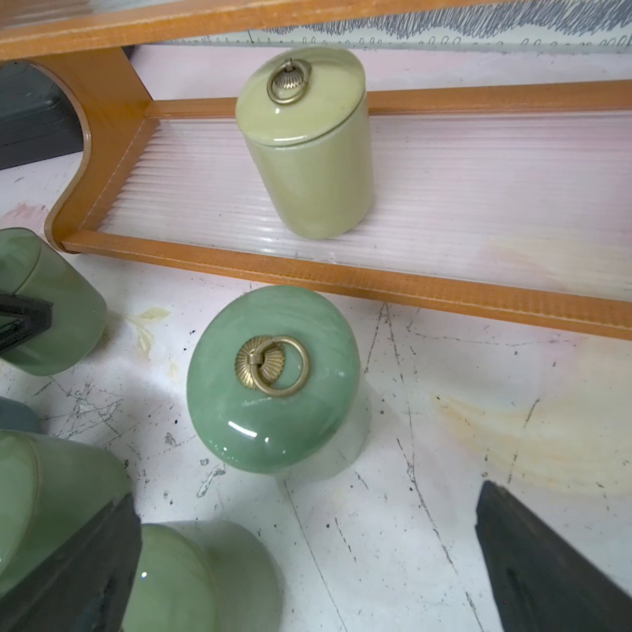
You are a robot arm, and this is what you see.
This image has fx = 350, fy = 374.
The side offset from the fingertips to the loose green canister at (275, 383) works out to 1.3 centimetres to the left.
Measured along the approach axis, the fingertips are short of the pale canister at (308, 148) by 15.0 centimetres.
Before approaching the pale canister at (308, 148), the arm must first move 0.0 centimetres to the right and 7.4 centimetres up.
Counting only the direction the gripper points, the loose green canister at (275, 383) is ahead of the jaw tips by 5.2 centimetres.
